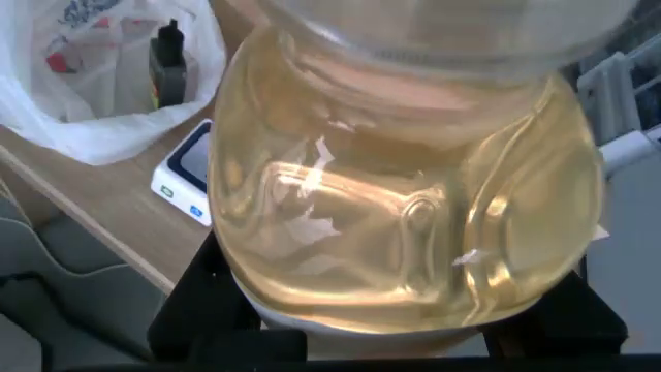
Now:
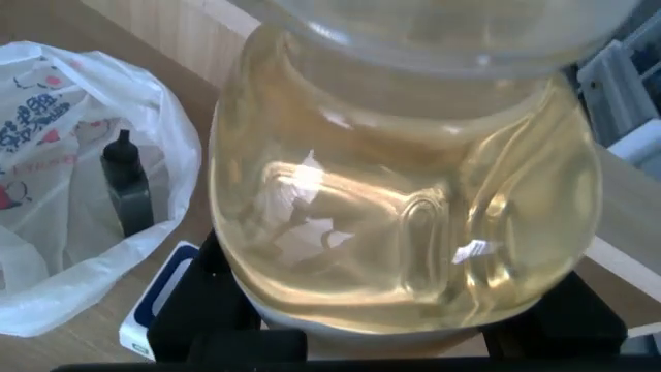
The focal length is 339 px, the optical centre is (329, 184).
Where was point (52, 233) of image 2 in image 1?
[101, 99]
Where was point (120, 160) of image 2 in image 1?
[171, 39]
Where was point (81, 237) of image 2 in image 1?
[123, 107]
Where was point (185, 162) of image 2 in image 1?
[214, 60]
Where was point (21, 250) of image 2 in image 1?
[80, 105]
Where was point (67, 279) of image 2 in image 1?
[123, 123]
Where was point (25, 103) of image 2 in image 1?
out of view
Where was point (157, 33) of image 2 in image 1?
out of view
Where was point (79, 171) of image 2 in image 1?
[122, 57]
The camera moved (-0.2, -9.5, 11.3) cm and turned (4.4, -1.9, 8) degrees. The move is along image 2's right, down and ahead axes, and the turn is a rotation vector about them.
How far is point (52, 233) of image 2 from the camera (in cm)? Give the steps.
In image 1: (101, 99)
Lens distortion: small
Corrected for the turn = (101, 99) rotated by (-4.4, 1.9, -8) degrees = (112, 158)
Parallax in y = 158 - 233 = -75 px
Pixels from centre = 158 - 184 = -26 px
Depth = (focal length * move down - pixels from centre * move ahead) / parallax = (339 * (-9.5) - (-26) * 11.3) / (-75) = (-3220.5 - (-293.8)) / (-75) = -2926.7 / (-75) = 39.0 cm
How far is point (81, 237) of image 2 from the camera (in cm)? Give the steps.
In image 1: (123, 107)
Lens distortion: small
Corrected for the turn = (123, 107) rotated by (-4.4, 1.9, -8) degrees = (134, 163)
Parallax in y = 163 - 237 = -74 px
Pixels from centre = 163 - 184 = -21 px
Depth = (focal length * move down - pixels from centre * move ahead) / parallax = (339 * (-9.5) - (-21) * 11.3) / (-74) = (-3220.5 - (-237.3)) / (-74) = -2983.2 / (-74) = 40.3 cm
